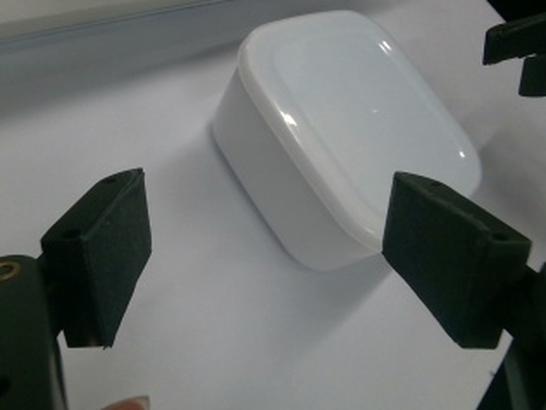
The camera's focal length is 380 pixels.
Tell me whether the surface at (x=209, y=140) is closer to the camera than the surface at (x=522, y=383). No
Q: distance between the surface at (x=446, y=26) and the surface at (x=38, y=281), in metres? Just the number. 0.475
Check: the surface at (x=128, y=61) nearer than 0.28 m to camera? Yes
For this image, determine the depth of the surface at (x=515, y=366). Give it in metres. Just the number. 0.073
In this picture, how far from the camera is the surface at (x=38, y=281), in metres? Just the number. 0.064
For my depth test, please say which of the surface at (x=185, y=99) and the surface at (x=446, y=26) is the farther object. surface at (x=446, y=26)
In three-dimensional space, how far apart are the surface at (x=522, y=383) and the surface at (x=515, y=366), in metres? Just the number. 0.004
